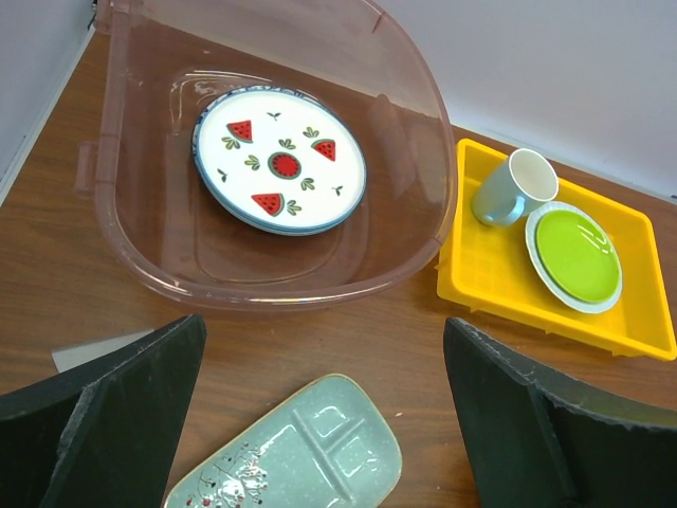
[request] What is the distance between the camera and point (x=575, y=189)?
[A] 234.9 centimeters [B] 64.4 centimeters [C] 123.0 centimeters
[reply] B
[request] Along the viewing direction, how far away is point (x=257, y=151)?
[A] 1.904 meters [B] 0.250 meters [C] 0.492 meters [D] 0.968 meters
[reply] C
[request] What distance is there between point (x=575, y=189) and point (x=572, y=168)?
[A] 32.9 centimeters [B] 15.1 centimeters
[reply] B
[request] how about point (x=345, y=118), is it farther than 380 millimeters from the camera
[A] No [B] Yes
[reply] B
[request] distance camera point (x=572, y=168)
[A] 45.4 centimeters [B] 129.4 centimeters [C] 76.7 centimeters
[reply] C
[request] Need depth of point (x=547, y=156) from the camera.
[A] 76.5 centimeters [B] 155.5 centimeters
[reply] A
